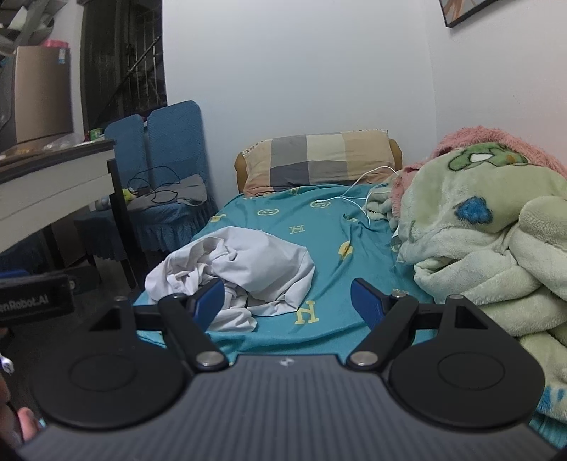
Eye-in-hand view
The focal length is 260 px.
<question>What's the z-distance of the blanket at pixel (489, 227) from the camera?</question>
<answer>28.5 cm</answer>
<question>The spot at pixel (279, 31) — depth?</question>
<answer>114.9 cm</answer>
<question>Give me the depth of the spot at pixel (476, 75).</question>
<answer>72.1 cm</answer>
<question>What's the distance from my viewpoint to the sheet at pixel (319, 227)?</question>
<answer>74.0 cm</answer>
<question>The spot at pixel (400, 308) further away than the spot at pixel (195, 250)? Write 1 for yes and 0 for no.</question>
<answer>0</answer>
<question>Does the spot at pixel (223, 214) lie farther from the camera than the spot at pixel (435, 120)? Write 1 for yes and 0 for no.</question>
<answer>0</answer>
